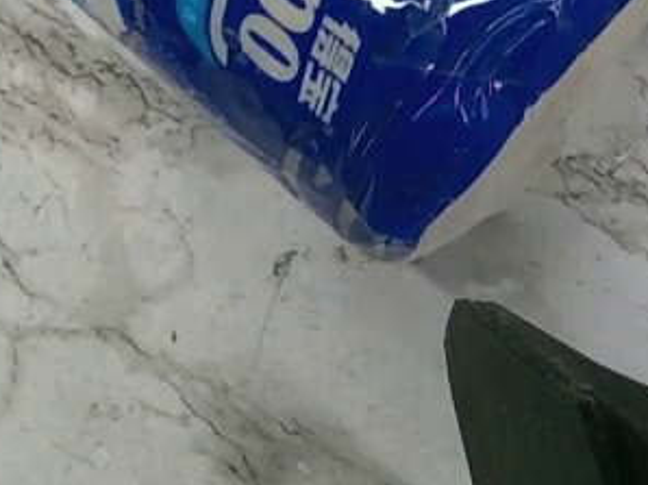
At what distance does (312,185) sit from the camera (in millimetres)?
163

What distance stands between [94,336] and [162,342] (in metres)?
0.022

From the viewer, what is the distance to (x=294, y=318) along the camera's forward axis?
0.245 m

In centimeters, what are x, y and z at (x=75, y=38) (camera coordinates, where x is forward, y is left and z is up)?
(25.2, 7.5, 6.2)

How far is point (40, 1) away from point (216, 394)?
131 mm

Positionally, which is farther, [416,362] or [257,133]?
[416,362]

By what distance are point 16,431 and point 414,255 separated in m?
0.167

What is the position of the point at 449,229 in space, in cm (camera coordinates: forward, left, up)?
(15.1, -2.1, 0.2)

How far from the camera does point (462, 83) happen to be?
0.437 ft

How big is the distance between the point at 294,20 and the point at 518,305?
0.396 feet

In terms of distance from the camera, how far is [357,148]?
146mm

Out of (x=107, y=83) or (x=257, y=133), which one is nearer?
(x=257, y=133)

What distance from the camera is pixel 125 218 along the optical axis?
0.832 feet

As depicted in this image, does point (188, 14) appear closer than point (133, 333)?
Yes

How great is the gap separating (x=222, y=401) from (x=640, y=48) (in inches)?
5.84

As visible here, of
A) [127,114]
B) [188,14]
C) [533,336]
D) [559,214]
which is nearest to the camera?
[533,336]

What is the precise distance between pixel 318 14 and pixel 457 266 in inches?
4.43

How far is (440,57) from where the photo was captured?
0.436 ft

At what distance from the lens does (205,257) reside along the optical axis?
0.249m

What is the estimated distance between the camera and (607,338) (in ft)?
0.750

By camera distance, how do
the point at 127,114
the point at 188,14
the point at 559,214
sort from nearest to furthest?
the point at 188,14 → the point at 559,214 → the point at 127,114

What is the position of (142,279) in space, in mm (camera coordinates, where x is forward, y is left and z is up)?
(254, 55, -11)

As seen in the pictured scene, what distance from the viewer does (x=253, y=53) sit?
5.77 inches
